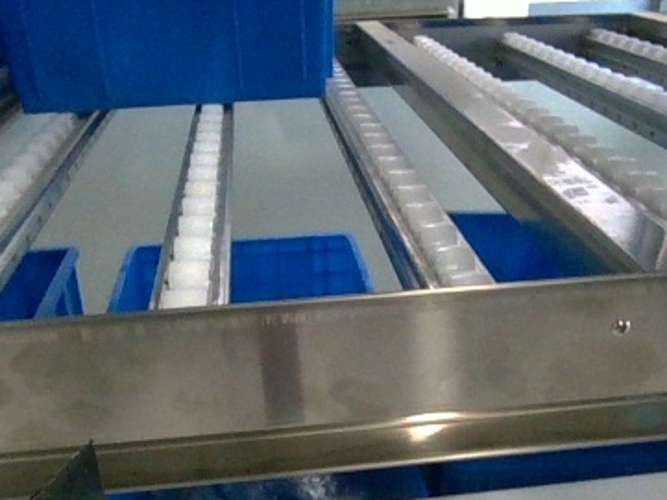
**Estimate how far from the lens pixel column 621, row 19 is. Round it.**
51 inches

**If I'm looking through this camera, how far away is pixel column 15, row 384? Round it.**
12 inches

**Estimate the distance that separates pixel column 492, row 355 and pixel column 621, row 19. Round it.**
44 inches

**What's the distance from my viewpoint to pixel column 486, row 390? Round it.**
13 inches

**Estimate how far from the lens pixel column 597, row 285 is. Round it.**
13 inches

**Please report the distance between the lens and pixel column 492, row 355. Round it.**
13 inches

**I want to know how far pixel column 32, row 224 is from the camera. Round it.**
22 inches

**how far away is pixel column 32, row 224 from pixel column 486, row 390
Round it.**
15 inches

